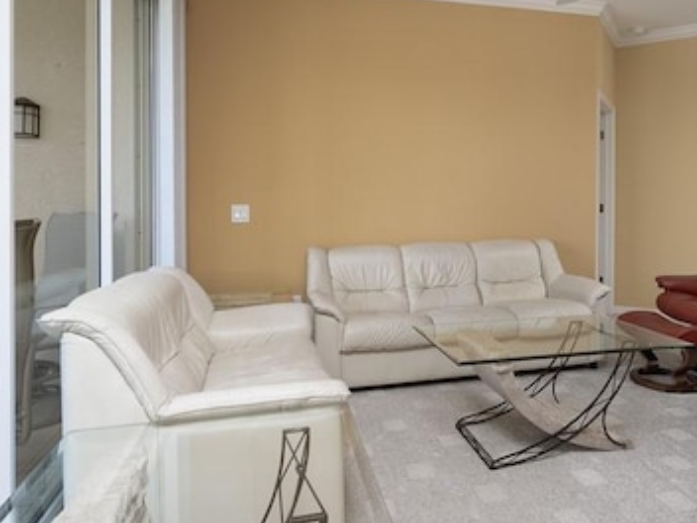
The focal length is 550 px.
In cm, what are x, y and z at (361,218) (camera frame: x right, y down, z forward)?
(12, -35, 436)

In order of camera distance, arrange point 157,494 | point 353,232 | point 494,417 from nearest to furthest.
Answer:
point 157,494 → point 494,417 → point 353,232

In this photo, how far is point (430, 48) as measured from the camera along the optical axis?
434 centimetres

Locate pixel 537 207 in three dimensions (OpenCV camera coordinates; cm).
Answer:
(167, -48, 465)

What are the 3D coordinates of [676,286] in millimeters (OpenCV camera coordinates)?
(2443, 183, 3888)

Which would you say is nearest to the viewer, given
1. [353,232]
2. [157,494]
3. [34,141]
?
[157,494]

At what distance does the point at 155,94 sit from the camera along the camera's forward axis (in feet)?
11.9

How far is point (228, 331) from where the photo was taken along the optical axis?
305cm

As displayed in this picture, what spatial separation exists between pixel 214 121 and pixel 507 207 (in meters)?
2.46

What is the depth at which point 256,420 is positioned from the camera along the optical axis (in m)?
1.69

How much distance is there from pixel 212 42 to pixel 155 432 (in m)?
3.19

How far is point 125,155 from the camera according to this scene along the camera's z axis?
3.17 meters

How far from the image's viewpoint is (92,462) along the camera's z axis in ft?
5.03

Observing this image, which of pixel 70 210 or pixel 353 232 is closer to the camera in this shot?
pixel 70 210

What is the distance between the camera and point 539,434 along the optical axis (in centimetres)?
276

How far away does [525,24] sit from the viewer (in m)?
4.46

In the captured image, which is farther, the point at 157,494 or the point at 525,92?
the point at 525,92

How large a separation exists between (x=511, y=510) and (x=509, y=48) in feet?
12.1

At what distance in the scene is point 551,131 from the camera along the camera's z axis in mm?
4602

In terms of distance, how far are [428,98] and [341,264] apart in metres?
1.56

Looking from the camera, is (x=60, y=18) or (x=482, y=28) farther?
(x=482, y=28)

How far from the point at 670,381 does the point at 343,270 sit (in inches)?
91.0

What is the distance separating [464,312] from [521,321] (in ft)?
1.39
